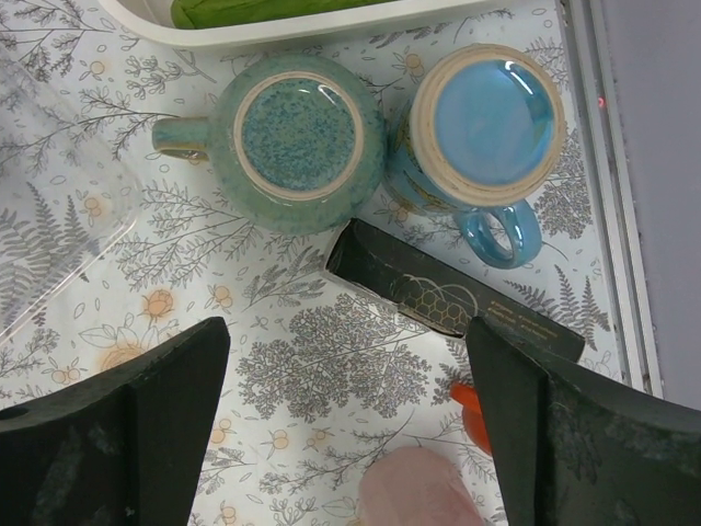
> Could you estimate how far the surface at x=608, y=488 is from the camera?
It's about 0.069 metres away.
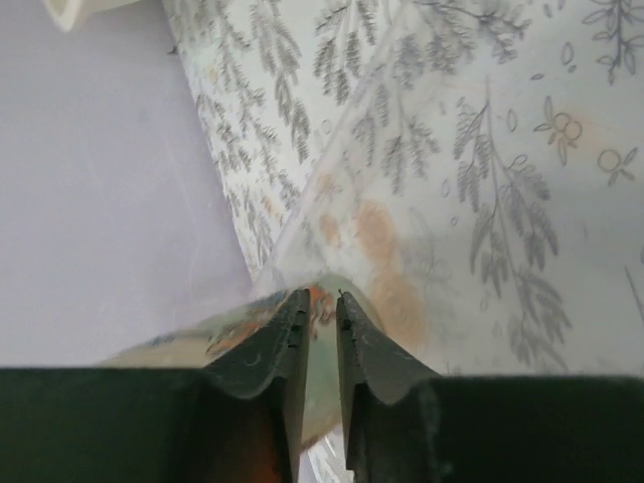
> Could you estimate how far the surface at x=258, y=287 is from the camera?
It's about 0.363 metres away.
